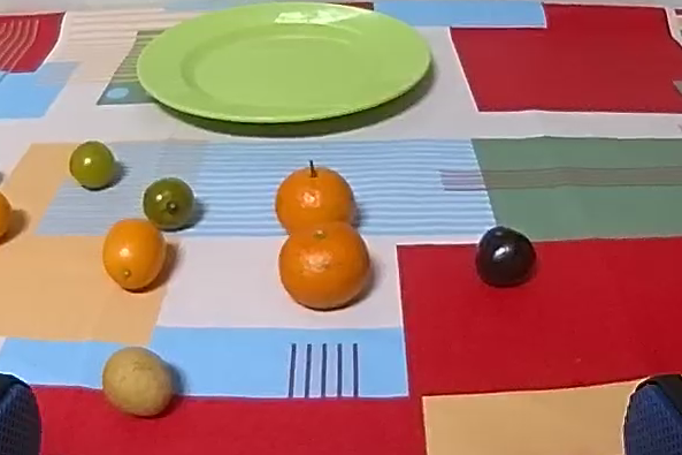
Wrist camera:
Suppose a bug flipped the camera feed horizontally. Would the whole orange @ [326, 266] then show up to the right or left of the dark purple round fruit @ [505, 256]?
A: left
B: right
B
Which direction, as seen by the camera, would carry the whole orange @ [326, 266] toward the dark purple round fruit @ [505, 256] rather than away from it: left or right?
A: right
B: left
A
